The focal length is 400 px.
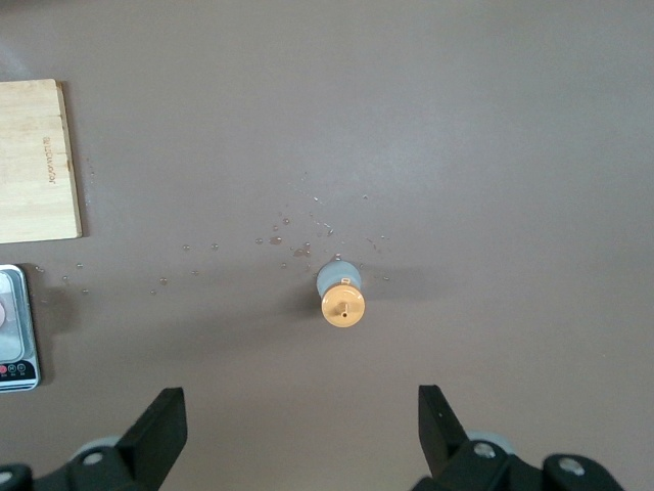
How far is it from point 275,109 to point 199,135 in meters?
0.12

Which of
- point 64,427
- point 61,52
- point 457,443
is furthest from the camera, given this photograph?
point 64,427

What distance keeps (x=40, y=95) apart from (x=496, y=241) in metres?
0.74

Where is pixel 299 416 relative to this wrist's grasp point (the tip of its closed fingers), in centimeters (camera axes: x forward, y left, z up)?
(50.2, 3.9, -22.7)

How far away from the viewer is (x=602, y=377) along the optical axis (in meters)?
0.67

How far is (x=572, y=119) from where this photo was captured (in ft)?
2.03

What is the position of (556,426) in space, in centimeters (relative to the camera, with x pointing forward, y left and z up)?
(67.4, -39.1, -30.8)

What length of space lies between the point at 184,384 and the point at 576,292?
66.9 centimetres

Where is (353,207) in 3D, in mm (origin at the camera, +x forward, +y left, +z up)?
(630, -38, 63)

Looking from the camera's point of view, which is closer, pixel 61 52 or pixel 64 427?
pixel 61 52

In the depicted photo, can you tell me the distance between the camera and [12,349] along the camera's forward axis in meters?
0.61

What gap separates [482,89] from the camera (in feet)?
2.01

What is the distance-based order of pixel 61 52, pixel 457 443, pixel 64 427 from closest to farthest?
pixel 457 443
pixel 61 52
pixel 64 427

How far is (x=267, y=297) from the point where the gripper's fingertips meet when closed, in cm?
48.8

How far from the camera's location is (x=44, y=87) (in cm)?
58.7

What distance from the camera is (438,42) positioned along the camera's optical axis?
604mm

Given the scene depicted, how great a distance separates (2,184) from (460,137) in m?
0.71

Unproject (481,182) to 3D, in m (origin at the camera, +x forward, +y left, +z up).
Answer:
(0.628, -0.243, 0.103)

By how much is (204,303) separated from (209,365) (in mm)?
106

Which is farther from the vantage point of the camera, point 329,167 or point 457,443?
point 329,167

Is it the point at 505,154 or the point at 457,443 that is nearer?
the point at 457,443

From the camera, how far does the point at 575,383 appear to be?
666mm

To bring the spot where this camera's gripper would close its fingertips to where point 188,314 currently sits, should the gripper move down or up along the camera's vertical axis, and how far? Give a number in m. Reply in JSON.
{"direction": "down", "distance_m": 0.050}

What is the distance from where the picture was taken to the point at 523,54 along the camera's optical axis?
0.61 metres

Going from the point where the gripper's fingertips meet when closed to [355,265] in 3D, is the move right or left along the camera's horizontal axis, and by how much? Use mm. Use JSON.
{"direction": "right", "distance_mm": 52}

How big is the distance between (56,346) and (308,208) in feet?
1.55

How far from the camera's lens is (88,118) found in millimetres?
608
